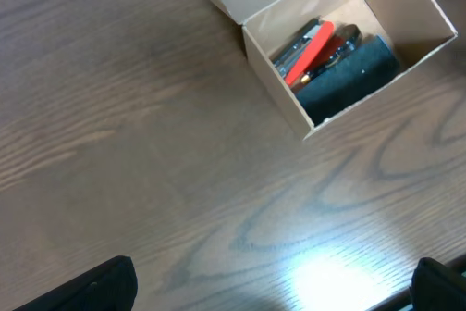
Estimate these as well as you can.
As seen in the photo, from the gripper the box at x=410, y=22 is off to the right.
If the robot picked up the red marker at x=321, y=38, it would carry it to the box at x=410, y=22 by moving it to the right in the frame.
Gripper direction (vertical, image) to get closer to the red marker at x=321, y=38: up.
